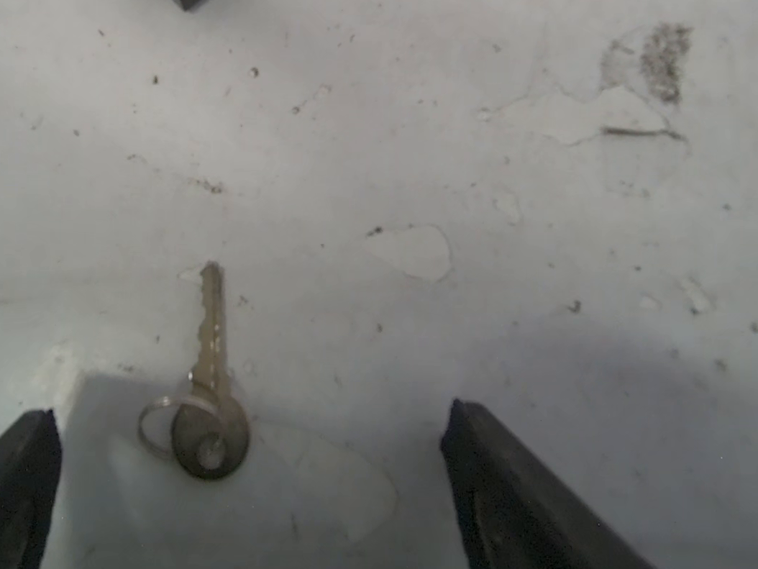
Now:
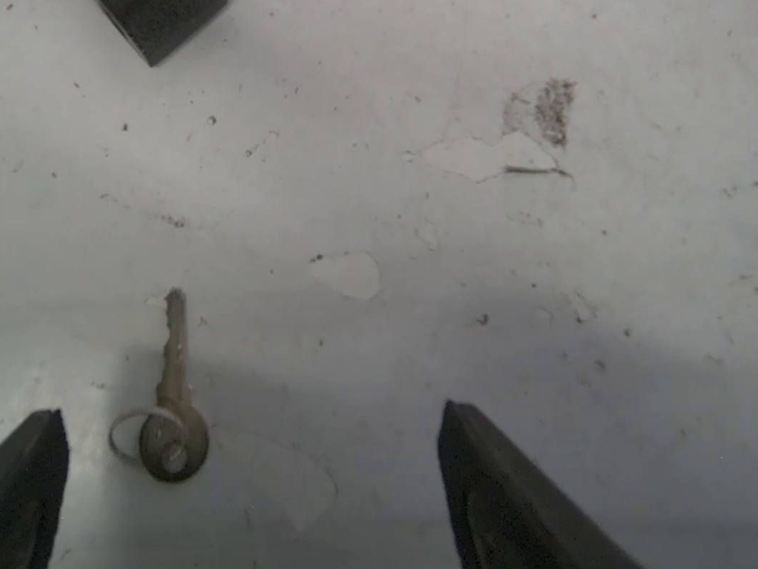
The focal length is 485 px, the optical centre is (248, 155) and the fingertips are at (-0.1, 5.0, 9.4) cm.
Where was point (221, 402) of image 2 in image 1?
[264, 392]
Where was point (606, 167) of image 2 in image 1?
[730, 129]
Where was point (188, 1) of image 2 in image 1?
out of view
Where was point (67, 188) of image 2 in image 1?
[91, 148]
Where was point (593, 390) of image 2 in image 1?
[711, 395]
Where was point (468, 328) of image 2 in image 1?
[556, 316]
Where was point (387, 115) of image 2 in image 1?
[459, 67]
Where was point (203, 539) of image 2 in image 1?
[243, 544]
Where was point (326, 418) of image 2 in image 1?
[385, 415]
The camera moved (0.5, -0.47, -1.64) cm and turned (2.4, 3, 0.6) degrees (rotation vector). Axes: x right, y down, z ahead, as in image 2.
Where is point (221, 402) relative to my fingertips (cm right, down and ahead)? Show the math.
Match in image 1: (264, 392)
Lens distortion: small
Without the rotation = (264, 392) rotated by (-2.4, -3, -0.6) degrees = (241, 418)
Shift in x = 241 - 221 = 20 px
Pixels from centre = 241 - 248 = -7 px
Depth = (focal length * move right - pixels from centre * move ahead) / shift = (485 * 0.5 - (-7) * (-1.64)) / 20 = (242.5 - 11.48) / 20 = 231.02 / 20 = 11.6 cm
Right of the camera ~ -0.6 cm
Down from the camera ~ 5.5 cm
From the fingertips = (right, down, depth) - fingertips = (-0.6, 5.5, 11.6) - (-0.1, 5.0, 9.4) = (-0.5, 0.5, 2.2) cm
Would the fingertips close on that exact spot? no
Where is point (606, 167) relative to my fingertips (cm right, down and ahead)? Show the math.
Match in image 1: (730, 129)
Lens distortion: small
Without the rotation = (730, 129) rotated by (-2.4, -3, -0.6) degrees = (681, 145)
Shift in x = 681 - 606 = 75 px
Pixels from centre = 681 - 248 = 433 px
Depth = (focal length * move right - pixels from centre * move ahead) / shift = (485 * 0.5 - 433 * (-1.64)) / 75 = (242.5 - (-710.12)) / 75 = 952.62 / 75 = 12.7 cm
Right of the camera = (x - centre x) * depth / focal length = (606 - 248) * 12.7 / 485 = 9.4 cm
Down from the camera = (y - centre y) * depth / focal length = (167 - 155) * 12.7 / 485 = 0.3 cm
From the fingertips = (right, down, depth) - fingertips = (9.4, 0.3, 12.7) - (-0.1, 5.0, 9.4) = (9.5, -4.7, 3.3) cm
Would the fingertips close on that exact spot? no
